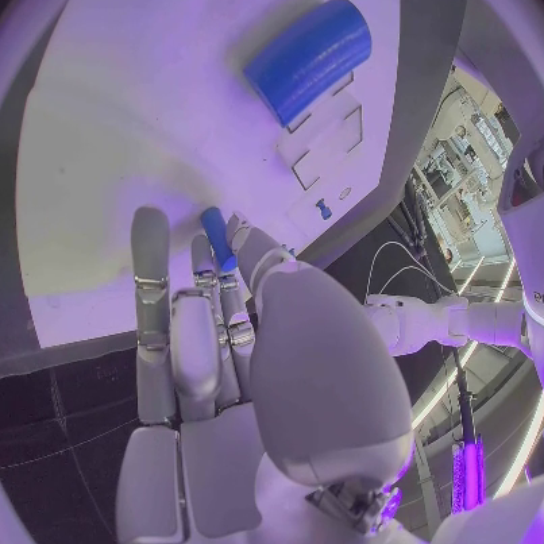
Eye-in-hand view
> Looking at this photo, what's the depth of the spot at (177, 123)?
About 80 millimeters.
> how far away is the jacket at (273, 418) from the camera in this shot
I'd need a view that shows the jacket, and this one doesn't.
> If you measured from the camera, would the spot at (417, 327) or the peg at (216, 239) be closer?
The peg at (216, 239).
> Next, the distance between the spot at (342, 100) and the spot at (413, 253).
About 746 millimeters.
